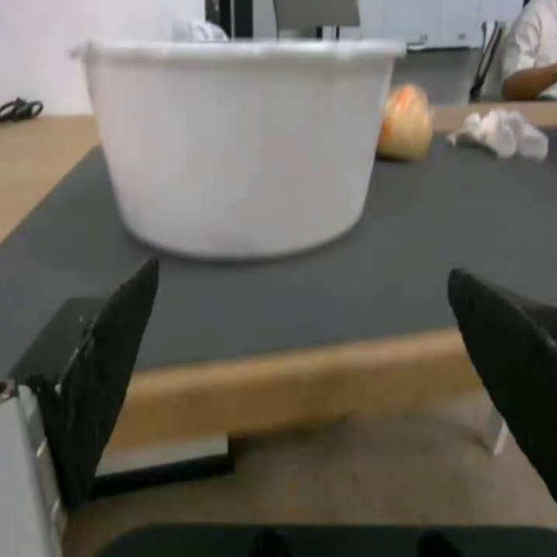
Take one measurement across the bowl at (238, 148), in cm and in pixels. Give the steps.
Physical span ≈ 16.5 cm
Endpoints: (103, 151), (375, 146)
Span in pixels = √((375 - 103)² + (151 - 146)²) = 272 px
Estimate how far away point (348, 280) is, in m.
0.21
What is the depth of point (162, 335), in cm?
16.9
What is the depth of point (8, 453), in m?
0.06
